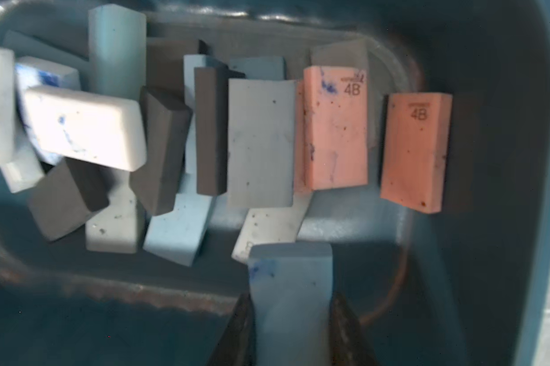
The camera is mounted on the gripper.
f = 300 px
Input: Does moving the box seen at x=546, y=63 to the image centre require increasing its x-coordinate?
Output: no
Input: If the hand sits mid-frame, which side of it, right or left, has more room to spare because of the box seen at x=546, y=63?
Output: left
